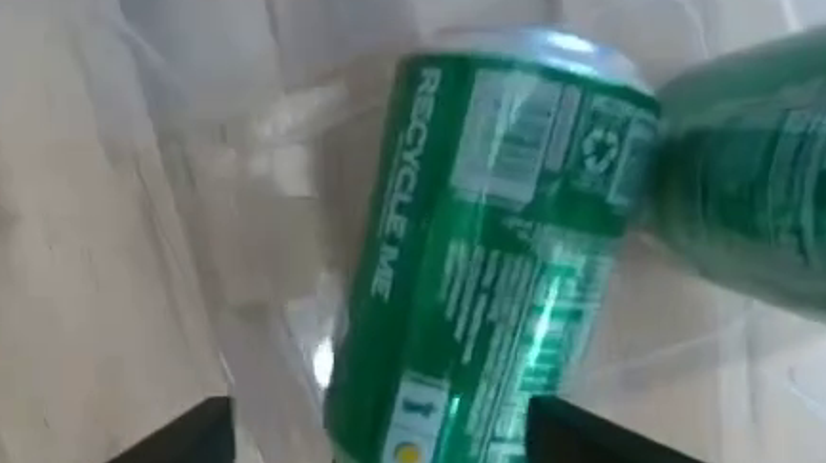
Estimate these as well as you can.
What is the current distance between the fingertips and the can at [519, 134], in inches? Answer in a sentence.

The gap from the gripper tips to the can at [519, 134] is around 2.7 in.

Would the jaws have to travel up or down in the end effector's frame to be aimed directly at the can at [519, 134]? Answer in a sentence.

To aim directly at the can at [519, 134], the end effector must shift, in its own frame, up.

